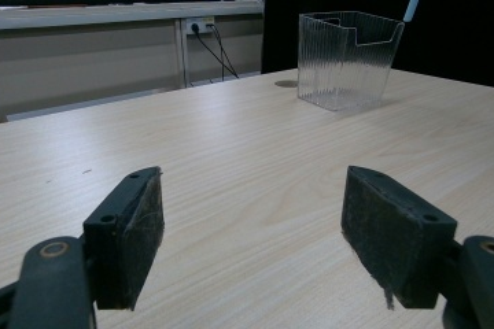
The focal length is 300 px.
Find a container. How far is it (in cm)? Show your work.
Location: (346, 58)
Edge pixels: (298, 61), (393, 61)
Size in pixels = 393 − 298 = 95 px
True size ≈ 12.5 cm
Depth = focal length × true size / size in pixels = 300 × 12.5 / 95 = 39.5 cm
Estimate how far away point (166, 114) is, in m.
0.406
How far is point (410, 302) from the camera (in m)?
0.071
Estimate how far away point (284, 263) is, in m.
0.181
